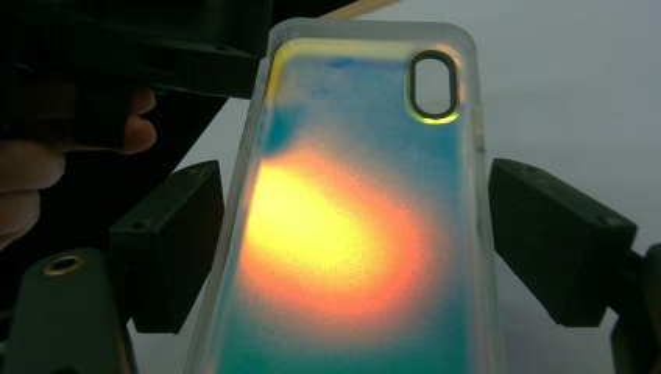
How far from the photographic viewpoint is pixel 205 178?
7.6 centimetres

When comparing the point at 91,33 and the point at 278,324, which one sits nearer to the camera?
the point at 278,324

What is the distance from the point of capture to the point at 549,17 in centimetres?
21.9

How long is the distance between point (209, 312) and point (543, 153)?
6.35 inches

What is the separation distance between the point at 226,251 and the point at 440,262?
5.1 cm

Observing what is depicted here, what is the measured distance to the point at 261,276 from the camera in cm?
8.1

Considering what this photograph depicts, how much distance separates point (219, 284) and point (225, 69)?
0.314 feet

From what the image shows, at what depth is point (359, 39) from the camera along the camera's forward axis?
4.31 inches

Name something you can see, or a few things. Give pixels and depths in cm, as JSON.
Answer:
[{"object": "case", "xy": [351, 234], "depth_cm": 8.4}]

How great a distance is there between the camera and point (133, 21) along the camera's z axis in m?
0.082

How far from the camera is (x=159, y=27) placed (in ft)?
0.272

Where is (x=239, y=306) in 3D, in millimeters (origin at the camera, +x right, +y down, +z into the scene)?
(-21, 28, 78)

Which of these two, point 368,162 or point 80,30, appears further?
point 80,30

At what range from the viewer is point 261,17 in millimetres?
92

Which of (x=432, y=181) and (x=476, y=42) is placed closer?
(x=432, y=181)

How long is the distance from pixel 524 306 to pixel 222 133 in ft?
1.183

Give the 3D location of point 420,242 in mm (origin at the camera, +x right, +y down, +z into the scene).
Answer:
(22, 13, 81)

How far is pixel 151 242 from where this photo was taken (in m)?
0.061
